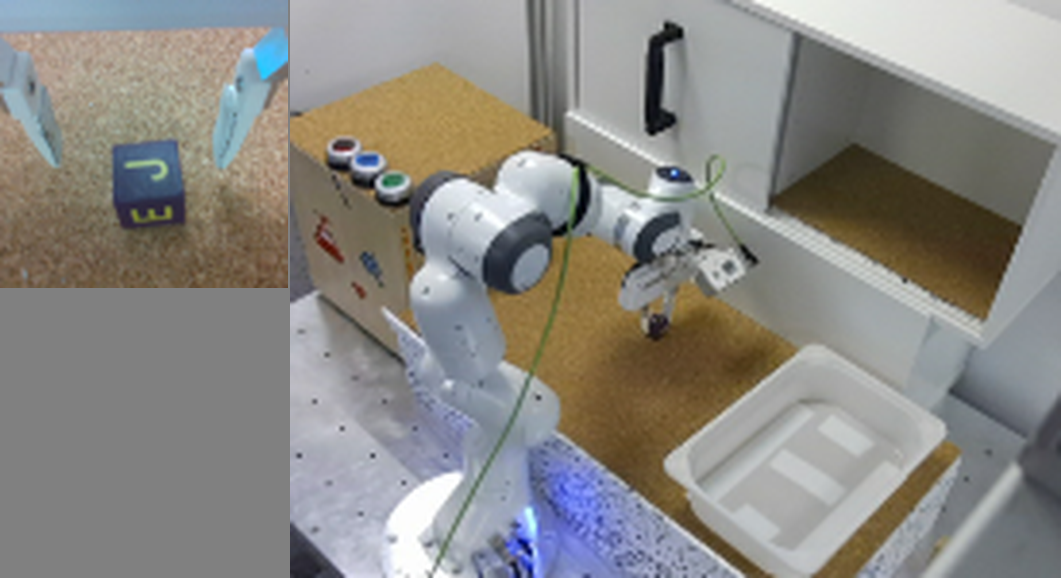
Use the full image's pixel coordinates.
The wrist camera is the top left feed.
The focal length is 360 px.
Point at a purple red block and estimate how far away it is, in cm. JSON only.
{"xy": [149, 186], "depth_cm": 18.3}
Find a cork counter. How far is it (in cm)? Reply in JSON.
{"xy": [145, 60], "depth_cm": 28.3}
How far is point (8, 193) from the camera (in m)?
0.23
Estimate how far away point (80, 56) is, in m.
0.29
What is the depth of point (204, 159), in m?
0.23
